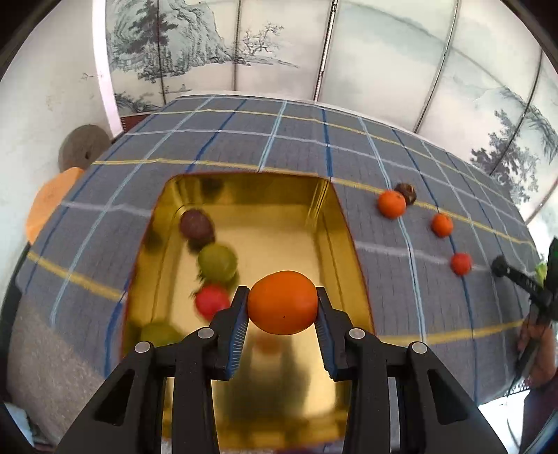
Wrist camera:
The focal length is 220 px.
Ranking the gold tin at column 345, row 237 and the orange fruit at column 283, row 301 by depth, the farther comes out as the gold tin.
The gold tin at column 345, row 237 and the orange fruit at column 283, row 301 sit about 10.8cm from each other.
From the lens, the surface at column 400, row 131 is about 50.0cm away.
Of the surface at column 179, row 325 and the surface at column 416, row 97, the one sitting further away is the surface at column 416, row 97.
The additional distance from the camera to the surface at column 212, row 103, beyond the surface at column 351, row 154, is 10.1cm.
